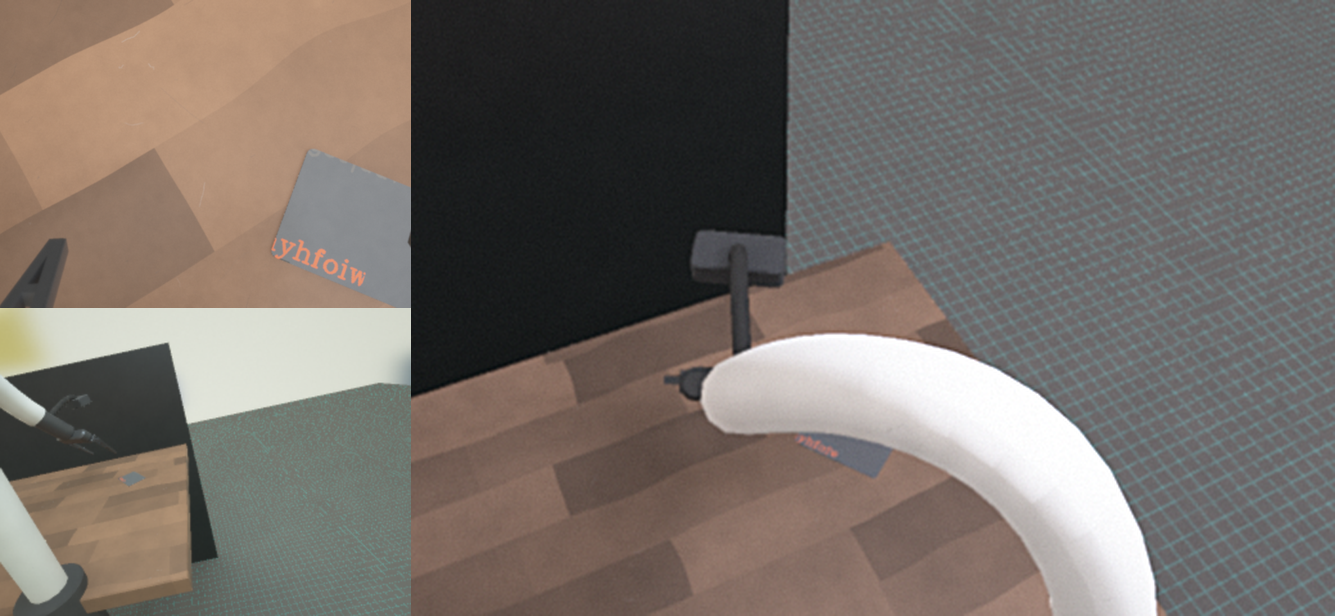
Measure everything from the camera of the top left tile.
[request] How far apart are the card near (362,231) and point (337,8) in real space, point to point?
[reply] Point (337,8) lies at a distance from the card near (362,231) of about 11.0 cm.
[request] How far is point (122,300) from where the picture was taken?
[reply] Measured from the camera, point (122,300) is 21.1 cm away.
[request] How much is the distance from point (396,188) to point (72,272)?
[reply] A straight line from point (396,188) to point (72,272) would be 15.3 cm long.
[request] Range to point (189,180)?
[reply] Point (189,180) appears at a camera distance of 22.3 cm.
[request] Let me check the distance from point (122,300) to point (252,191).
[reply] distance from point (122,300) to point (252,191) is roughly 7.6 cm
